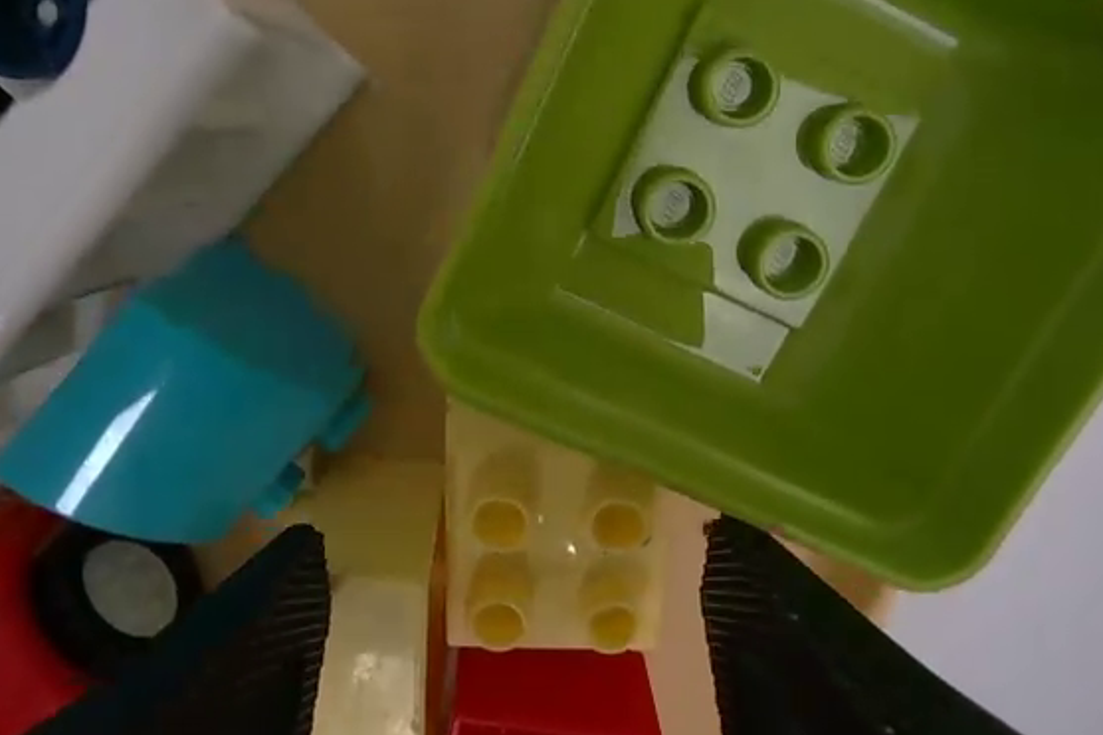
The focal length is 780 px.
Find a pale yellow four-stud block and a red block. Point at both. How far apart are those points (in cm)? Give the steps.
Pale yellow four-stud block: pixel (557, 537), depth ~ 10.9 cm
Red block: pixel (553, 696), depth ~ 11.9 cm
Gap across the image ~ 2.8 cm
Depth gap = 11.9 - 10.9 = 1.0 cm
Distance = sqrt(gap across the image**2 + depth gap**2) = sqrt(2.8**2 + 1.0**2) = 3.0 cm
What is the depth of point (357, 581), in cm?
9.8
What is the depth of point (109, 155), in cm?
7.9
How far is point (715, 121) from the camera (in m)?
0.095
